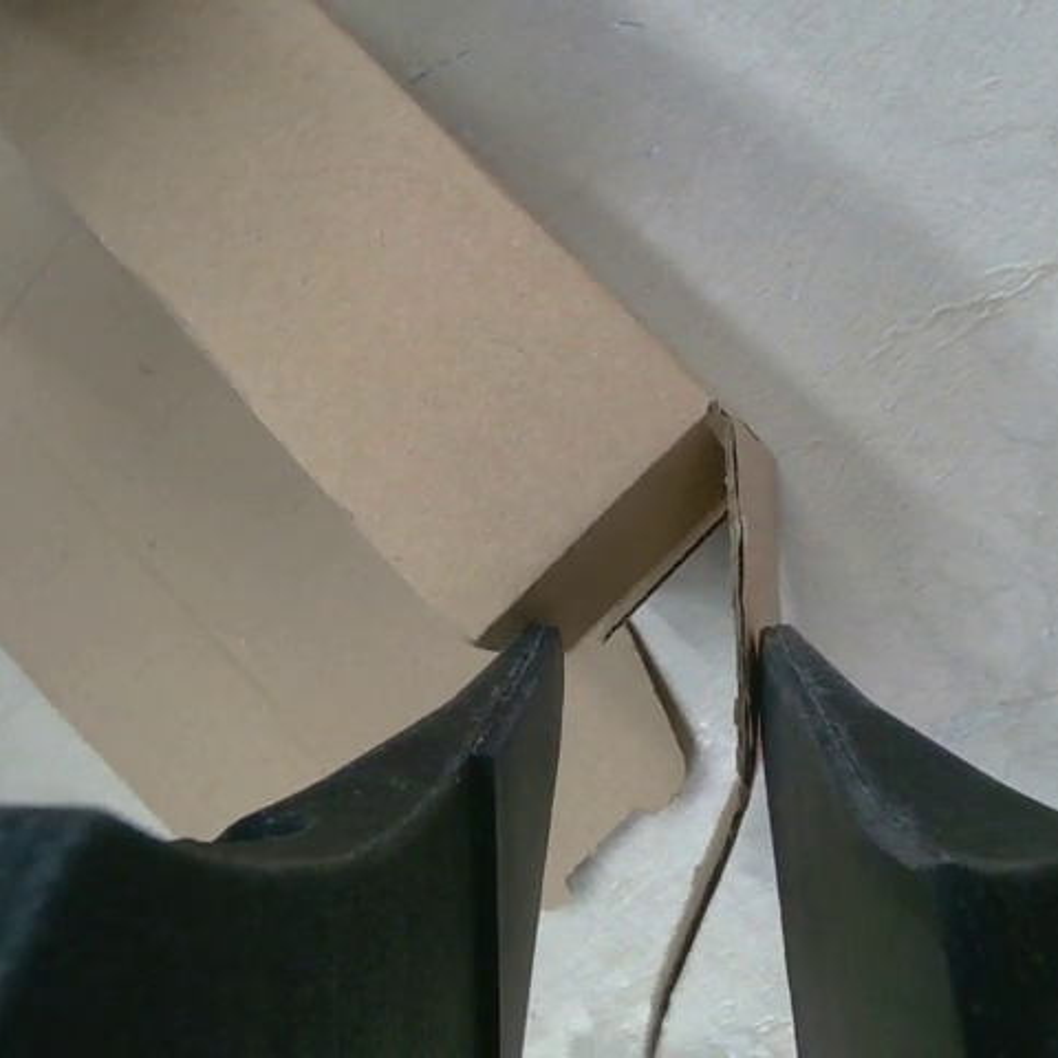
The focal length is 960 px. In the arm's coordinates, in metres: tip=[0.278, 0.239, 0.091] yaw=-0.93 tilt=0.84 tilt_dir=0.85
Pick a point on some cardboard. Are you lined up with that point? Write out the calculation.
Cardboard: pixel (446, 369)
Spot straight below the gripper: (739, 581)
Offset right in the image ≈ -0.027 m
Offset up in the image ≈ 0.041 m
Image right, in the arm's axes = (cos(yaw), sin(yaw)) = (cos(-0.93), sin(-0.93)) = (0.598, -0.802)
Image up, in the arm's axes = (-sin(yaw), cos(yaw)) = (0.802, 0.598)
Move = offset right · image right + offset up · image up = -0.027 · (0.598, -0.802) + 0.041 · (0.802, 0.598) = (0.017, 0.046) m
Goal = tip + move = (0.278, 0.239) + (0.017, 0.046) = (0.295, 0.285) m
Length of the move = √(0.017² + 0.046²) = 0.049 m
Lined up (within 0.02 m)? 0.049 ≥ 0.02, so no
